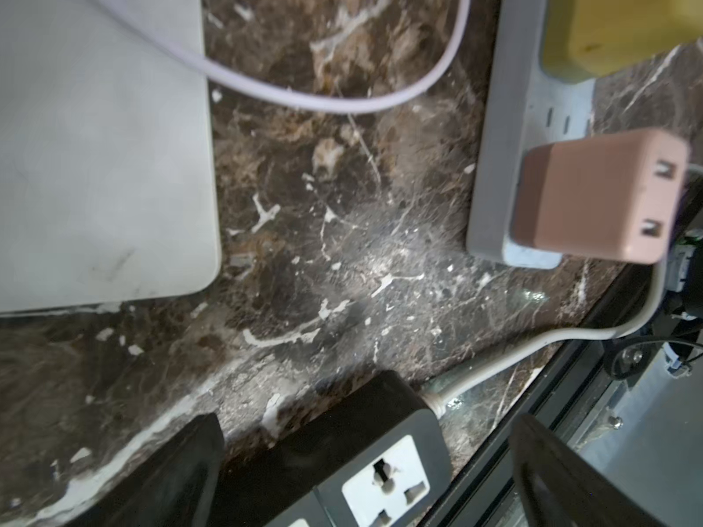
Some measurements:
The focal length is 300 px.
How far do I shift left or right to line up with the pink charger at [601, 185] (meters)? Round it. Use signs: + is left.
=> -0.08
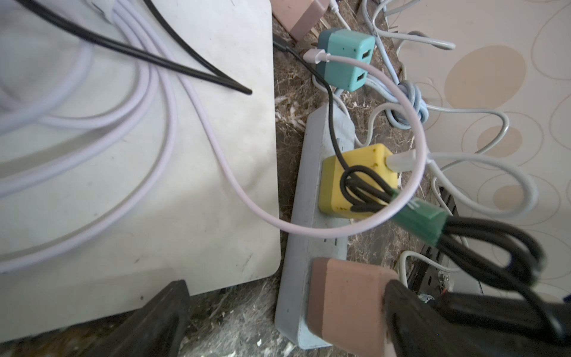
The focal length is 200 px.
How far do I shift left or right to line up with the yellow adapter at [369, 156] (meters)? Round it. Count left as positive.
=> -0.05
